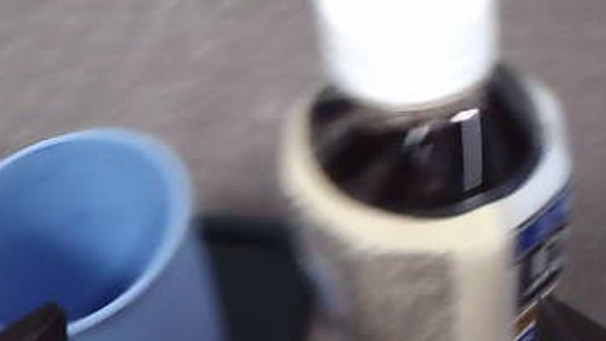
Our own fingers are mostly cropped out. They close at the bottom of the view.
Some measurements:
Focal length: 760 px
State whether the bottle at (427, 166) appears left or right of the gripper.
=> To grasp the bottle at (427, 166), the jaws have to slide right.
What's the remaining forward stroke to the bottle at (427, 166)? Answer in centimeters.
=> Ignoring sideways offset, the bottle at (427, 166) is ahead of the fingertips along the tool axis by 2.8 centimeters.
